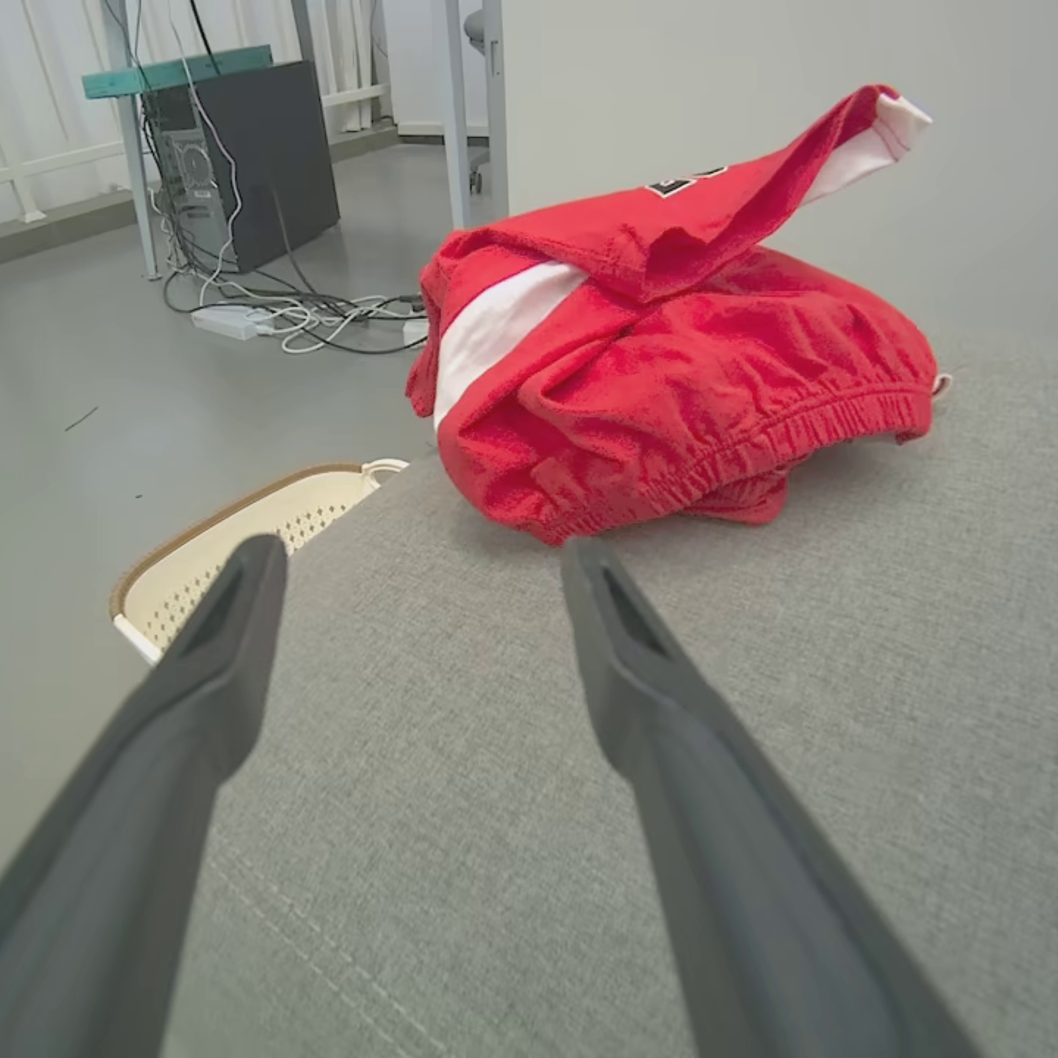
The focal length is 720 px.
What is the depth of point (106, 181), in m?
2.175
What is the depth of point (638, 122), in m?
0.763
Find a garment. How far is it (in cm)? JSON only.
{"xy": [681, 382], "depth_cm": 24.1}
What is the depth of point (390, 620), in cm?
27.4
